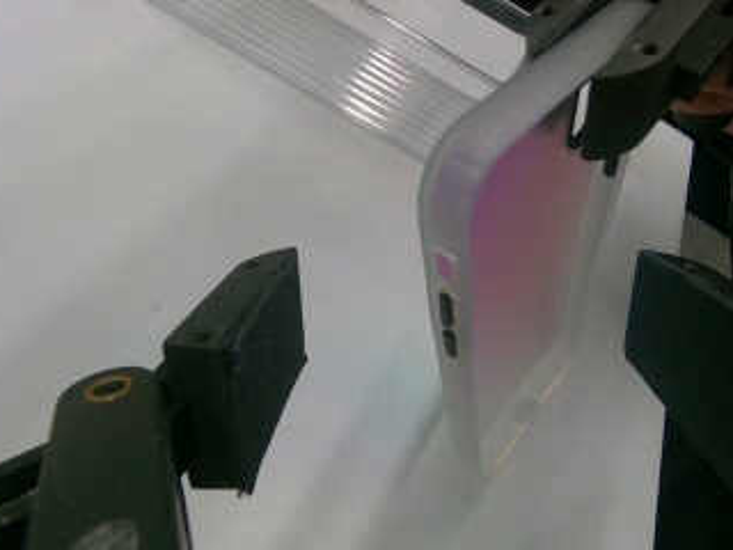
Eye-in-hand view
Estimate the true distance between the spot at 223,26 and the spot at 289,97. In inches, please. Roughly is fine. Around 3 inches
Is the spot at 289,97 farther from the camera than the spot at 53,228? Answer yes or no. Yes
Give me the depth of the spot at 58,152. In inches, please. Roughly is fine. Around 10 inches
